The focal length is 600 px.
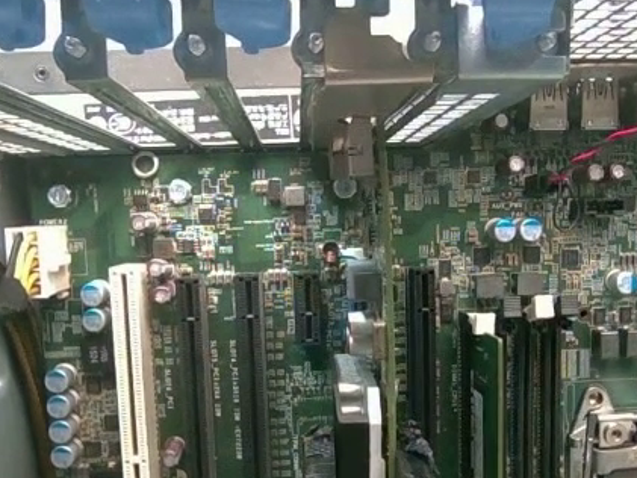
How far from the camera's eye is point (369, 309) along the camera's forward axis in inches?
6.31

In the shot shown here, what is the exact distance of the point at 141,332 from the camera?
0.666ft

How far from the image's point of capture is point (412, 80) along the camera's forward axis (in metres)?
0.11

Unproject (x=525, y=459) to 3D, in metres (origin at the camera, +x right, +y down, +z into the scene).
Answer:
(0.078, 0.082, 0.216)

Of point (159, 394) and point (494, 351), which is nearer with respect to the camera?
point (494, 351)

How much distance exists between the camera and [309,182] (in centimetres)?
21.5

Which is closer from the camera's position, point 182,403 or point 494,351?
point 494,351

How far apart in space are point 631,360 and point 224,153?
0.17 m

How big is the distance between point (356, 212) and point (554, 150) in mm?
75

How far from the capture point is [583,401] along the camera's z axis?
218 millimetres

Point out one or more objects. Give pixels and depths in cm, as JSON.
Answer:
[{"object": "motherboard", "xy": [277, 357], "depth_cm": 21.6}]

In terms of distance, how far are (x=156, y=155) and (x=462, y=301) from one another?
122 mm

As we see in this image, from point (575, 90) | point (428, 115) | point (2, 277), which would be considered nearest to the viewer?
point (428, 115)

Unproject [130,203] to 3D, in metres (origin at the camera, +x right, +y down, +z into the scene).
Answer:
(-0.066, -0.012, 0.213)

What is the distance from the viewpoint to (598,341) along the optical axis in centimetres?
21.5

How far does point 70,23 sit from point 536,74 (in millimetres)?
80

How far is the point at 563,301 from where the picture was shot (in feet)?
0.65

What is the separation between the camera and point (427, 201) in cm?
21.6
